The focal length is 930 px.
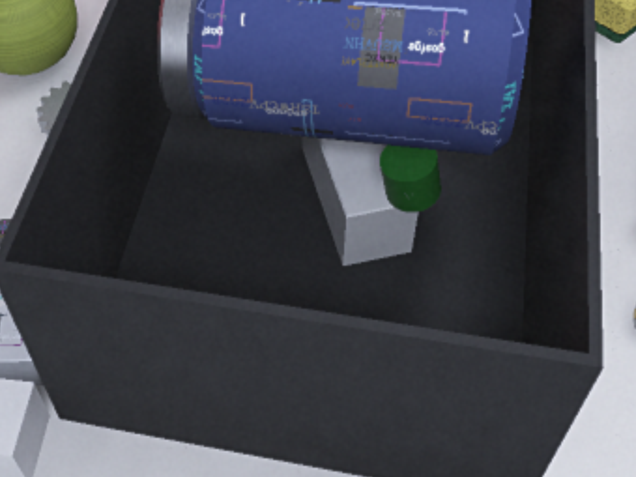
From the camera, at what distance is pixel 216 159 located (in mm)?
491

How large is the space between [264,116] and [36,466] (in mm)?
178

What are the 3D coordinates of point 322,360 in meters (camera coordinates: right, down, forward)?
(0.001, 0.041, 0.320)

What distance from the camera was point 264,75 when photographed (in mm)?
363

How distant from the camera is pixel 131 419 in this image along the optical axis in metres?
0.392

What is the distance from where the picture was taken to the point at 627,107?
52.1 centimetres

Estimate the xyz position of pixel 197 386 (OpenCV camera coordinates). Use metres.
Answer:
(-0.046, 0.056, 0.354)

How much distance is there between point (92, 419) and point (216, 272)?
9.3 centimetres

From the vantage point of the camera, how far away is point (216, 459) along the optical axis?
39.8cm

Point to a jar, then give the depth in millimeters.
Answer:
(346, 42), 354 millimeters

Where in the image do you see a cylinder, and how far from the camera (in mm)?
[410, 176], 402 mm

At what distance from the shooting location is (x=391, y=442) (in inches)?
14.31

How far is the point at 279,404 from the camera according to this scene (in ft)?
1.163

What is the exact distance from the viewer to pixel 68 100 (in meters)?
0.355
